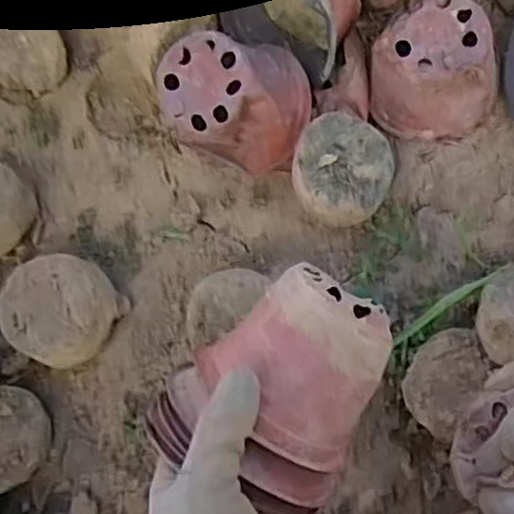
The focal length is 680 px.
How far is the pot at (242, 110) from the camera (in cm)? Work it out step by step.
Edges: (158, 102), (312, 102)
True size ≈ 11.0 cm
Apparent size = 312 - 158 = 154 px
Distance from the camera = focal length * true size / apparent size = 680 * 11.0 / 154 = 48.6 cm
